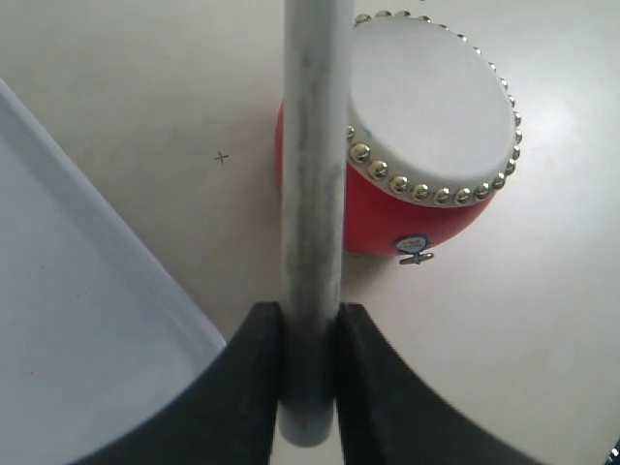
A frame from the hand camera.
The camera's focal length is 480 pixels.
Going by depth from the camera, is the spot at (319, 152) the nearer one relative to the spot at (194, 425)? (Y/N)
N
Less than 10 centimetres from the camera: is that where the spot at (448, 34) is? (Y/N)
N
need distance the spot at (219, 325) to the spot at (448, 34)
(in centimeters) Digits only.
21.5
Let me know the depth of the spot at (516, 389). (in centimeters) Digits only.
31.9
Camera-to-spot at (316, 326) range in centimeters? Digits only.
10.5
